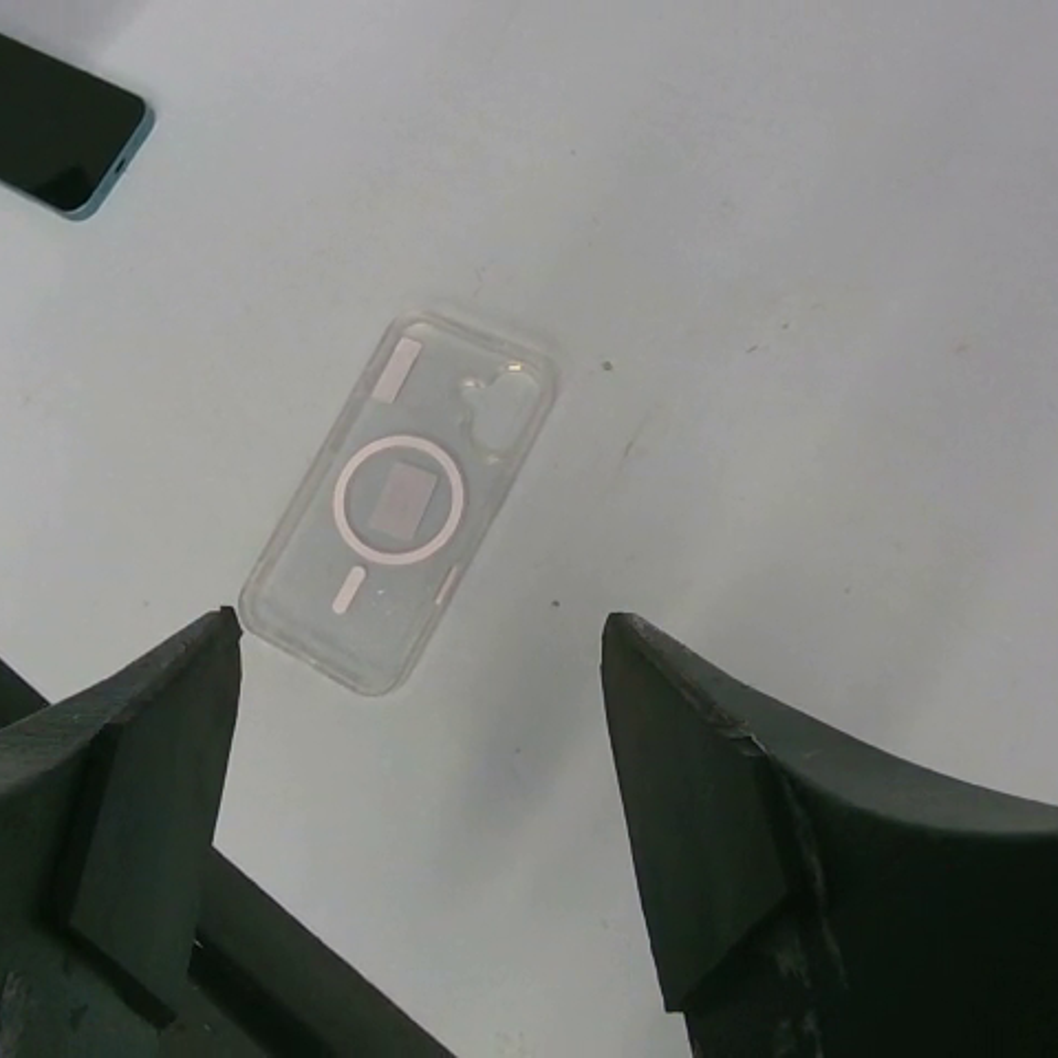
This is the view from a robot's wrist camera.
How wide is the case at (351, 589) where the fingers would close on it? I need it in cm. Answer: Around 7.8cm across.
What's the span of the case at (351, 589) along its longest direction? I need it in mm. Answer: Roughly 154mm at its longest.
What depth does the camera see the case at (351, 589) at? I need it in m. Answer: Somewhere near 0.350m.
